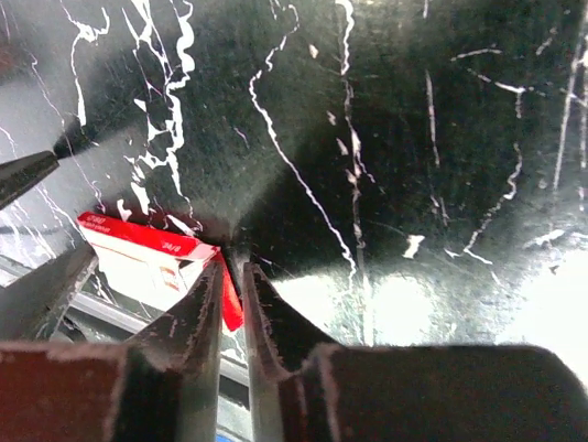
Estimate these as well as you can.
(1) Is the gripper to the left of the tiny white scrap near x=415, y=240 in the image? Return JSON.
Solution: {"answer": true}
